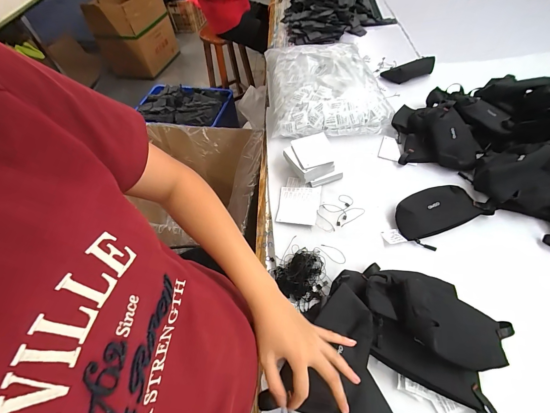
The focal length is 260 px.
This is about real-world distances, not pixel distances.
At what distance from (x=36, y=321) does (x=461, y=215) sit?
0.72m

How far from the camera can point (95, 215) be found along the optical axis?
6.90 inches

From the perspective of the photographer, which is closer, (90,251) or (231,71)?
(90,251)

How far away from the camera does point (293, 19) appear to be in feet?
4.36

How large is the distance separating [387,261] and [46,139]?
1.895 feet

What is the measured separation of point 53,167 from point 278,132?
0.65 meters

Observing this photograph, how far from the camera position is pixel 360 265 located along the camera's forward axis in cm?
55.5

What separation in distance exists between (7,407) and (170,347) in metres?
0.12

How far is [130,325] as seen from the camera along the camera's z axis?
7.04 inches

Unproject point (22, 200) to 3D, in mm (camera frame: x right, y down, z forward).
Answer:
(-143, -4, 149)

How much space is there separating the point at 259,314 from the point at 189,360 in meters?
0.11

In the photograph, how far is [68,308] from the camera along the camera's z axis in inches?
6.03

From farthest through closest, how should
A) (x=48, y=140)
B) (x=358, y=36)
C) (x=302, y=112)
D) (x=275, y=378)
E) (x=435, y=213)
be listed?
(x=358, y=36), (x=302, y=112), (x=435, y=213), (x=275, y=378), (x=48, y=140)

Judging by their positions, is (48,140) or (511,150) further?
(511,150)

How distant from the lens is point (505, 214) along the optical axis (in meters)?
0.62

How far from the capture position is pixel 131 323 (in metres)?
0.18

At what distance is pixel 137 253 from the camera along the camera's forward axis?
19.0 cm

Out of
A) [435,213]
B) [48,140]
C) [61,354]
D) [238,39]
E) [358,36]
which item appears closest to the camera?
[61,354]

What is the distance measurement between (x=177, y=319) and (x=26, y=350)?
11.5 cm

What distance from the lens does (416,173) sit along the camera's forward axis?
28.10 inches

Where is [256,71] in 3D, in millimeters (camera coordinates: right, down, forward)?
(-181, -1320, 2573)

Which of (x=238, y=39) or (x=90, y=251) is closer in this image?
(x=90, y=251)

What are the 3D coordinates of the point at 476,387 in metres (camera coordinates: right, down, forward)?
(0.310, 0.278, 0.405)
